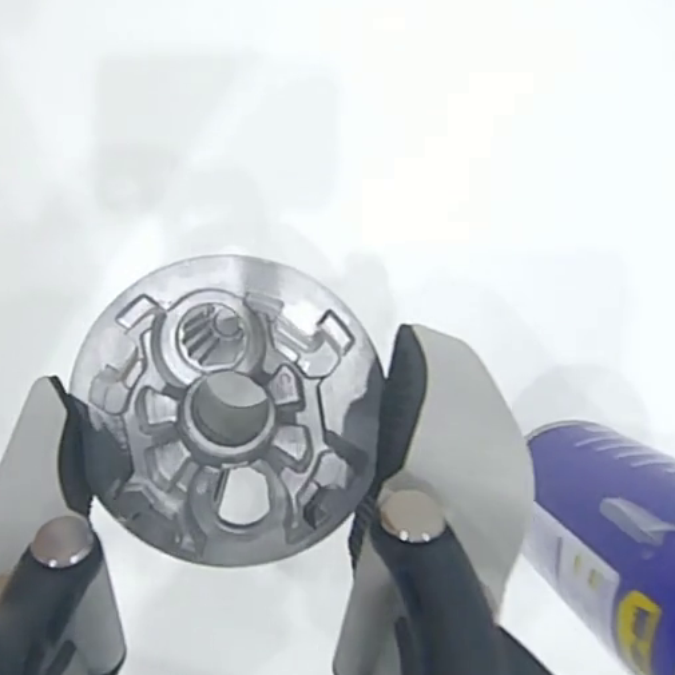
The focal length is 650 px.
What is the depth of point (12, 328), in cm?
19.3
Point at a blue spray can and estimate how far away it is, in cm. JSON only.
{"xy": [664, 568], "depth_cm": 11.7}
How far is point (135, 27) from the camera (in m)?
0.177
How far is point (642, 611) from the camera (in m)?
0.119
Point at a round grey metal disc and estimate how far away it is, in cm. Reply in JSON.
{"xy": [226, 475], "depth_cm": 11.3}
